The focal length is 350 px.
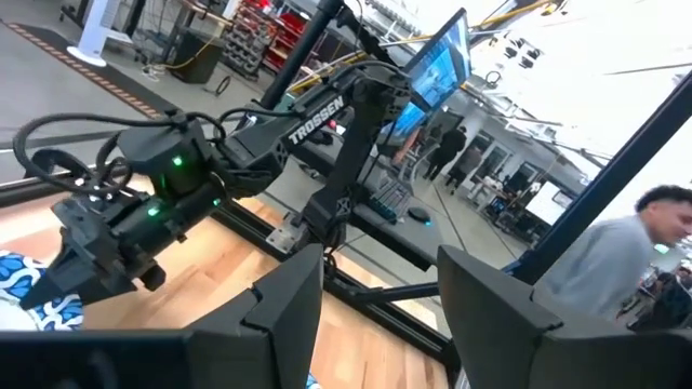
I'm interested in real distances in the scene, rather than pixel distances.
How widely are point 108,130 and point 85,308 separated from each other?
9.127 feet

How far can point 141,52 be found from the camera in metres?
3.891

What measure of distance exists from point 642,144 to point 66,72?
3.925 metres

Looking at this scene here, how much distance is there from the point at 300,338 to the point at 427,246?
1.219 meters

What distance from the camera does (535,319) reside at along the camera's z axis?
0.061 metres

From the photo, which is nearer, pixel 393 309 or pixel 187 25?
pixel 393 309

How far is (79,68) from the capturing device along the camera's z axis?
3160mm

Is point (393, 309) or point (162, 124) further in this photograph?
point (393, 309)

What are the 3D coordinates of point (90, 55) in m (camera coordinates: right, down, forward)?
(-2.568, -1.411, 3.434)

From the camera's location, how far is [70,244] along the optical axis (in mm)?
320

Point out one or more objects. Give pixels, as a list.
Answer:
- person (621, 269)

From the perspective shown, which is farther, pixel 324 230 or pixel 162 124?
pixel 324 230

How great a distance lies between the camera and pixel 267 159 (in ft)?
1.354

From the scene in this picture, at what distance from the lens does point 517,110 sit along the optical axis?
14.197 feet

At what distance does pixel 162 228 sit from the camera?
0.358 meters

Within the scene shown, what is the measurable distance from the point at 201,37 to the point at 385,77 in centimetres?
422.2

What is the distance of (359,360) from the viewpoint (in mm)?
609

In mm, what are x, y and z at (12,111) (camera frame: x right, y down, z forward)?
(-2135, -545, 2199)
